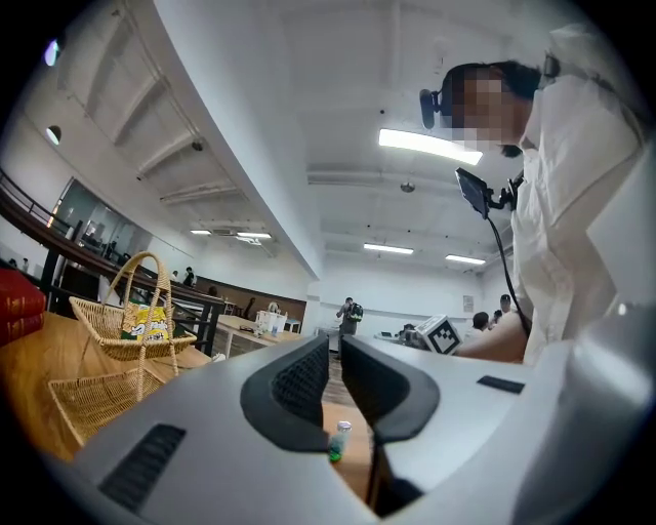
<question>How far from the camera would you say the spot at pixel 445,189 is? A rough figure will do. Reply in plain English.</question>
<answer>About 2.4 m from the camera.</answer>
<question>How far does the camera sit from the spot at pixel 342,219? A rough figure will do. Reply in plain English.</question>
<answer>Somewhere near 3.9 m.</answer>
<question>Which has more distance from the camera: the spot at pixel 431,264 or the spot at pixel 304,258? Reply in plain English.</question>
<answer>The spot at pixel 431,264 is deeper.</answer>
